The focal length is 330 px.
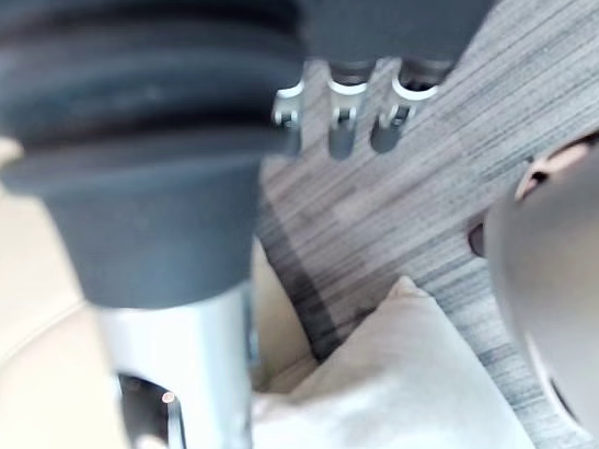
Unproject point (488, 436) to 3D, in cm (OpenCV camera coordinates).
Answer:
(19.9, 22.3, 34.9)

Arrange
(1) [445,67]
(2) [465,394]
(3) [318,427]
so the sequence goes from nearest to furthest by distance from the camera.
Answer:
(1) [445,67] → (3) [318,427] → (2) [465,394]

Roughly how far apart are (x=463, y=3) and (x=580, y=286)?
4.60 inches

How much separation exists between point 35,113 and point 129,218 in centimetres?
2.0

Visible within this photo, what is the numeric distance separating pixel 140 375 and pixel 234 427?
2.2 cm

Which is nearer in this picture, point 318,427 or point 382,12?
point 382,12

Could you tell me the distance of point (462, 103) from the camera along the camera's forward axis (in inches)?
19.76

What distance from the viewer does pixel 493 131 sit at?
19.07 inches

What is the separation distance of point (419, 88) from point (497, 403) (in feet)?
1.402

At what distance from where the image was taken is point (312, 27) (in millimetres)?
75

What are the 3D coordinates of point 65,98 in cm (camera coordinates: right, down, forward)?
(-3.3, -1.8, 4.6)

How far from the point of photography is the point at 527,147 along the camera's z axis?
0.467m

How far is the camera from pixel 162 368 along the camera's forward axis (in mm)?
61

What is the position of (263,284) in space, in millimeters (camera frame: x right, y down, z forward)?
(-65, 108, 592)

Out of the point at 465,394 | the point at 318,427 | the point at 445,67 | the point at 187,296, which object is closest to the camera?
the point at 187,296

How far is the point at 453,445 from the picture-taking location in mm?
307

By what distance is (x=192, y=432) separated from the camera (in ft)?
0.207

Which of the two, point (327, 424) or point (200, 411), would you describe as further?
point (327, 424)

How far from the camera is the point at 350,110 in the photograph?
0.523 feet

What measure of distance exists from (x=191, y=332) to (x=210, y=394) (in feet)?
0.046

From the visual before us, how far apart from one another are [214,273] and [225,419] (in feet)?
0.101

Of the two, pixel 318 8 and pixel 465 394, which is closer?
pixel 318 8

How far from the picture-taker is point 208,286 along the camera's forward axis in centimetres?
6.0
